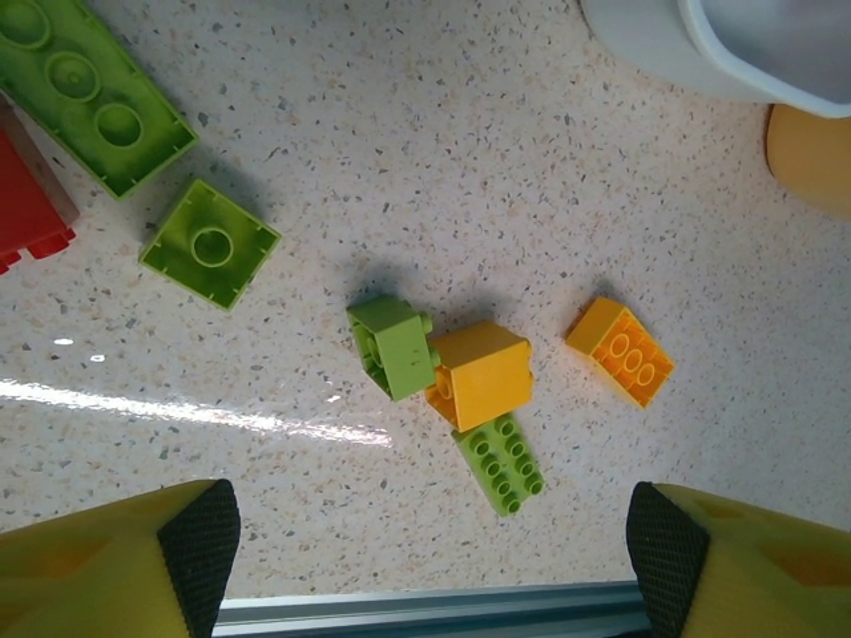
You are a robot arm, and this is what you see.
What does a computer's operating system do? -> It manages the computer's hardware and lets other programs run on it.
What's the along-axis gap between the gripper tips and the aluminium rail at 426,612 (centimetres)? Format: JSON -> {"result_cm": 12.0}
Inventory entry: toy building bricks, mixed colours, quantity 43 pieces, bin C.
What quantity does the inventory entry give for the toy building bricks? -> The entry gives a quantity of 43 pieces.
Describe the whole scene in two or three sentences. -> Looking down on a light speckled surface, the camera sees several plastic building bricks lying at different angles, some with their hollow undersides showing. A pale container and a rounded tan object are partly visible at the upper right. Yellow gripper fingers with dark textured pads reach in from the bottom corners, and a bright streak of reflected light crosses the left side.
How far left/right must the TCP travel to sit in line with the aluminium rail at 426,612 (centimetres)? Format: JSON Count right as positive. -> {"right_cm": -0.3}
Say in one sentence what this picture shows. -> Green, yellow-orange and red toy building bricks are scattered on a pale speckled surface, with two yellow gripper fingers at the lower corners.
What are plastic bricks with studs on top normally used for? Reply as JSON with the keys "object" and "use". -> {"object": "plastic toy brick", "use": "clicking together with other bricks to build things in play"}
